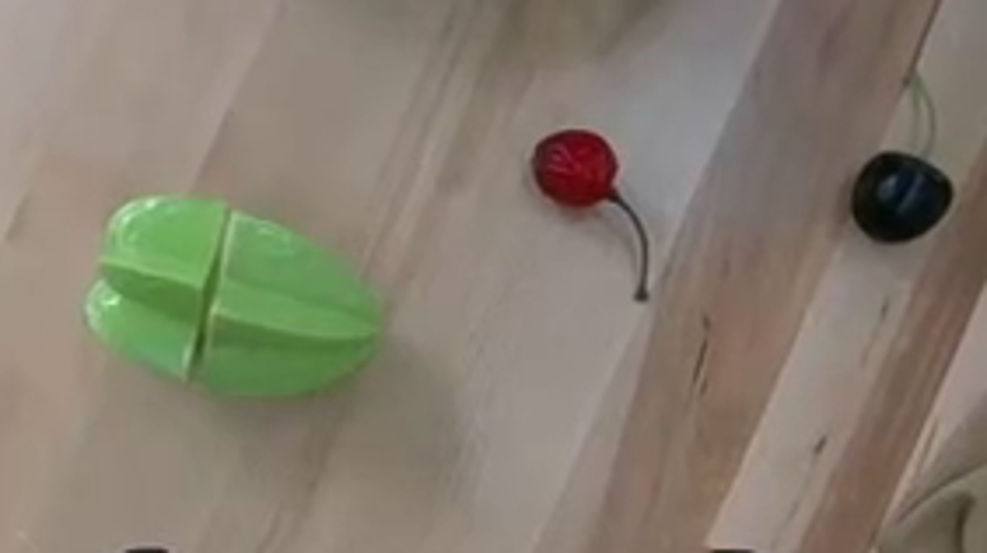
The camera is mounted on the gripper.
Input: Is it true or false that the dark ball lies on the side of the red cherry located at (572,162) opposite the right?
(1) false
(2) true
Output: (1) false
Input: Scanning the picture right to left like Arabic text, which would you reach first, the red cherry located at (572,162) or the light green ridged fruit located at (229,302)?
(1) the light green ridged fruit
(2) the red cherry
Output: (2) the red cherry
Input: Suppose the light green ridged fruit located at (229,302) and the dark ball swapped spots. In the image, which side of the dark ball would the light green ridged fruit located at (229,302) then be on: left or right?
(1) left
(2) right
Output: (2) right
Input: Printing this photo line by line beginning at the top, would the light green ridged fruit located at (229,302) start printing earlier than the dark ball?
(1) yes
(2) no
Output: (2) no
